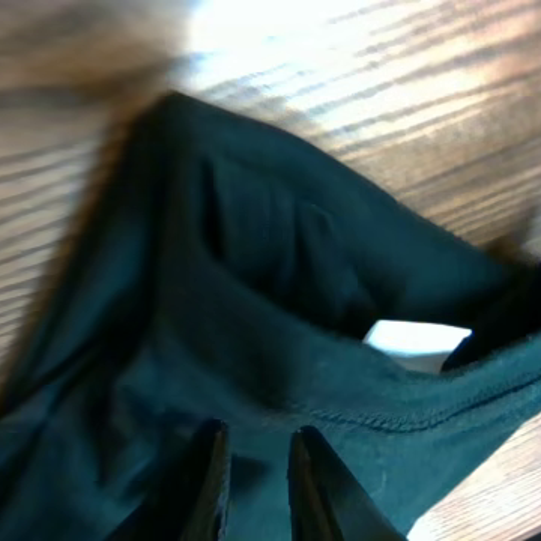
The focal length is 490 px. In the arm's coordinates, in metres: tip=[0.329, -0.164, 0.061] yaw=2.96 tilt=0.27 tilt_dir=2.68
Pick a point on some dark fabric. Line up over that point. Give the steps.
Dark fabric: pixel (250, 256)
Spot straight below the gripper: (210, 292)
Gap right in the image ~ 0.013 m
Gap up in the image ~ 0.006 m
Image right, in the arm's axes = (cos(yaw), sin(yaw)) = (cos(2.96), sin(2.96)) = (-0.984, 0.181)
Image up, in the arm's axes = (-sin(yaw), cos(yaw)) = (-0.181, -0.984)
Move = gap right * image right + gap up * image up = 0.013 * (-0.984, 0.181) + 0.006 * (-0.181, -0.984) = (-0.014, -0.004) m
Goal = tip + move = (0.329, -0.164) + (-0.014, -0.004) = (0.315, -0.168) m
Distance to move = sqrt((-0.014)**2 + (-0.004)**2) = 0.015 m
Lined up before moving (within 0.02 m)? 0.015 < 0.02, so yes
